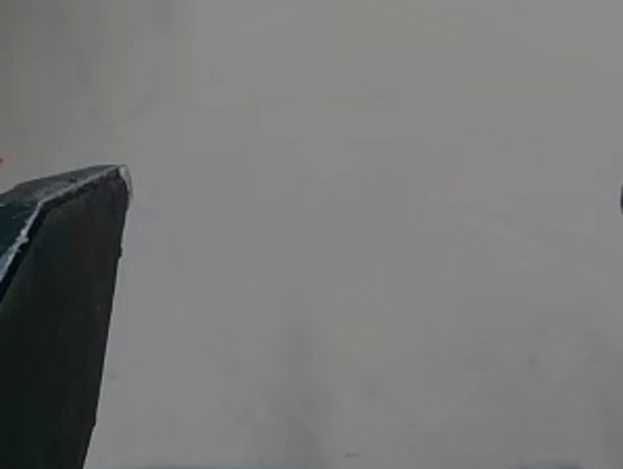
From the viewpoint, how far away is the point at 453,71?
25.5 cm

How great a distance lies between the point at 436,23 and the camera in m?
0.27

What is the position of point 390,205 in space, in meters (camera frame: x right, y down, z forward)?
(0.022, -0.008, 0.227)

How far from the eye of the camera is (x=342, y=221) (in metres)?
0.22

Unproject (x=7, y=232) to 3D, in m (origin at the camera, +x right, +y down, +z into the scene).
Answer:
(-0.026, 0.000, 0.071)

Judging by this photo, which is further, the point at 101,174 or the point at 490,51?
the point at 490,51

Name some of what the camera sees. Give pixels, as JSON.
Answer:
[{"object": "desk", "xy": [351, 48]}]

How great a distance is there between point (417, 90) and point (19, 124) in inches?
4.60

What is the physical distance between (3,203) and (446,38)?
0.681ft

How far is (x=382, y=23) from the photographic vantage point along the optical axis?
263 mm

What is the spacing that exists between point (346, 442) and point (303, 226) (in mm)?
58

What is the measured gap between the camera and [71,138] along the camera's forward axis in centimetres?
23.3

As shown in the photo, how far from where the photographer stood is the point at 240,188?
22.7 cm

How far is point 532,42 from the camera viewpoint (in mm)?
263

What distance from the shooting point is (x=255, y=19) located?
259 mm

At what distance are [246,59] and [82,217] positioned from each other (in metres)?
0.17
